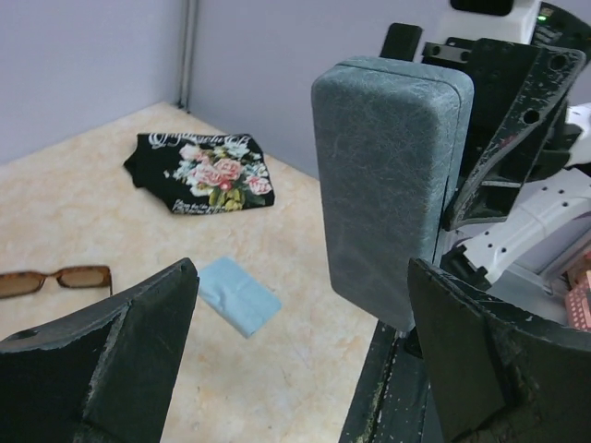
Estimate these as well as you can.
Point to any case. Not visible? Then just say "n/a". [388, 185]
